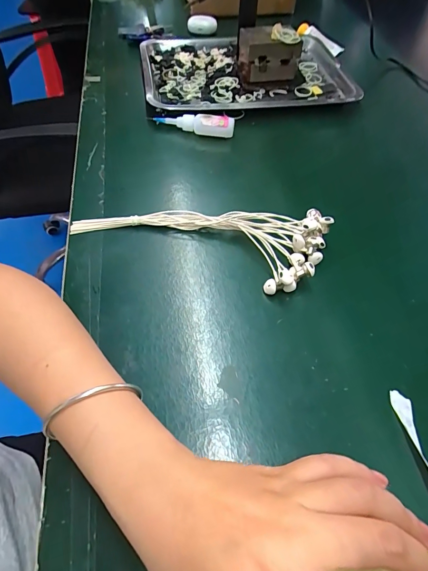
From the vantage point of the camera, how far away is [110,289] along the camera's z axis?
35.3 cm

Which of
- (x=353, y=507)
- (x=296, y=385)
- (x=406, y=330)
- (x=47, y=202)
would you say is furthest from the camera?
(x=47, y=202)

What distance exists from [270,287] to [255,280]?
23 millimetres

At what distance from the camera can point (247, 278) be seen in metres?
0.366

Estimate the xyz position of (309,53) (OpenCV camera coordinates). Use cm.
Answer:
(18.5, -44.8, 67.0)

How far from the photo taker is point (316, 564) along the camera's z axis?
151 mm

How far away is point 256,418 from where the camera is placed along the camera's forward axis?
285 mm

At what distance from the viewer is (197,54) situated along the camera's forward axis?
64.7cm

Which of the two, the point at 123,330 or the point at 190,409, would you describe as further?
the point at 123,330

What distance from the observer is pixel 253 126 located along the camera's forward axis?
54.2 cm

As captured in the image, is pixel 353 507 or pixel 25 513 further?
pixel 25 513

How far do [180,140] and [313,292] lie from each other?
313 mm

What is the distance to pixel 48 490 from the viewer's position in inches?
9.76

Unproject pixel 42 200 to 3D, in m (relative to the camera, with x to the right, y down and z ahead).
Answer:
(-0.408, -0.203, 0.825)

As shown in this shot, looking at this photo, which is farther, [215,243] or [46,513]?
[215,243]

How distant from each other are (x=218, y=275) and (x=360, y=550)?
10.19 inches

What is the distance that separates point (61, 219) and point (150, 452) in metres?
1.314

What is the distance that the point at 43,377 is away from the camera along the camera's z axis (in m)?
0.233

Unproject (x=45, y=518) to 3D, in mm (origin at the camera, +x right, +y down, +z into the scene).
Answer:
(-116, 160, 239)

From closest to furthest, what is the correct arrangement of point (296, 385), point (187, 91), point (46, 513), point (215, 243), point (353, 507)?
point (353, 507) → point (46, 513) → point (296, 385) → point (215, 243) → point (187, 91)

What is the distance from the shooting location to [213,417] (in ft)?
0.927

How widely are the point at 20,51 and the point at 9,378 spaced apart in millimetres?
1114

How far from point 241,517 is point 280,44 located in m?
0.612
